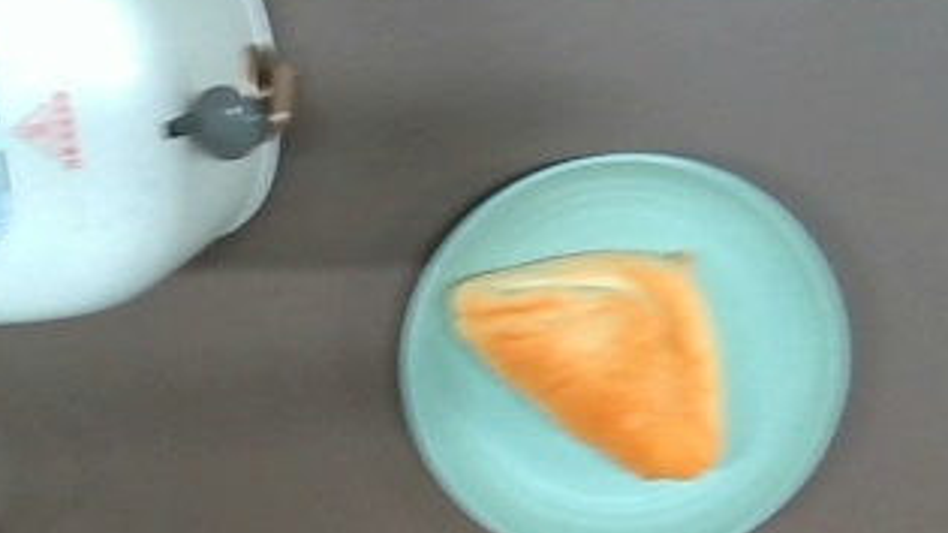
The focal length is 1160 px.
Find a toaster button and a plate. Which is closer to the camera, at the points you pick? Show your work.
Toaster button: pixel (224, 118), depth ≈ 38.0 cm
Plate: pixel (793, 287), depth ≈ 52.3 cm
Comparison: 38.0 < 52.3
Closer to the camera: toaster button
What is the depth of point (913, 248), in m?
0.523
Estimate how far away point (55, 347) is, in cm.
56.2
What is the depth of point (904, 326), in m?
0.538
